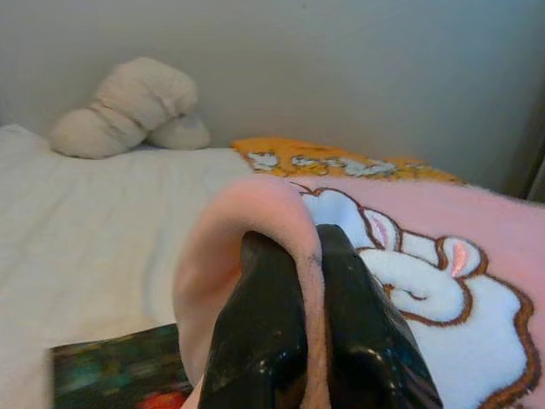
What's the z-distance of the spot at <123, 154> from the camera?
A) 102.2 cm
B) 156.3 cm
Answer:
A
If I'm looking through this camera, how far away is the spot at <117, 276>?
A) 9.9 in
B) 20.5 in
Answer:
B
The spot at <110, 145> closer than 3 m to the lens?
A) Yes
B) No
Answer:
A
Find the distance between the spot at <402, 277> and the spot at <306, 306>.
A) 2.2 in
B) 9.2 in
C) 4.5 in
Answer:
A
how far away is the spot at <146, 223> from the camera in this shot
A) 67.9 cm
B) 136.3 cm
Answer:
A
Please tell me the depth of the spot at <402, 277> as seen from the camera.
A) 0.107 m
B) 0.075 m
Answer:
A
